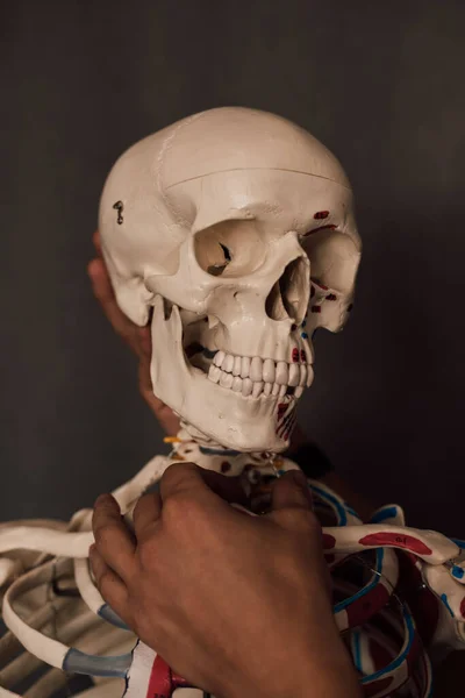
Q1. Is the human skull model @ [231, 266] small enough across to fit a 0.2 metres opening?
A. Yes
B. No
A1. A.

